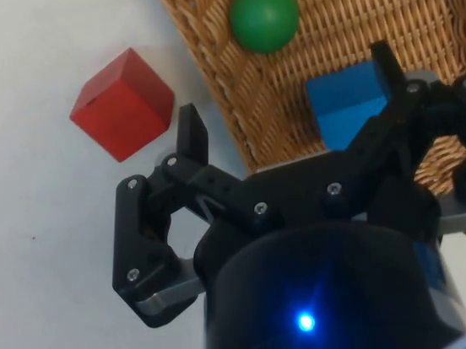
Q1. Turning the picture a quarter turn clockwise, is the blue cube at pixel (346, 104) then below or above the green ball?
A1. Below

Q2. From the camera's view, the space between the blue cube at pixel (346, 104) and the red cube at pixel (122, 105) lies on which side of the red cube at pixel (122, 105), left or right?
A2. Right

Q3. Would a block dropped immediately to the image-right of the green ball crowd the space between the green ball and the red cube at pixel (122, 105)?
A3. No

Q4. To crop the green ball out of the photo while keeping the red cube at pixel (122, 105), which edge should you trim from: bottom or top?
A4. Top

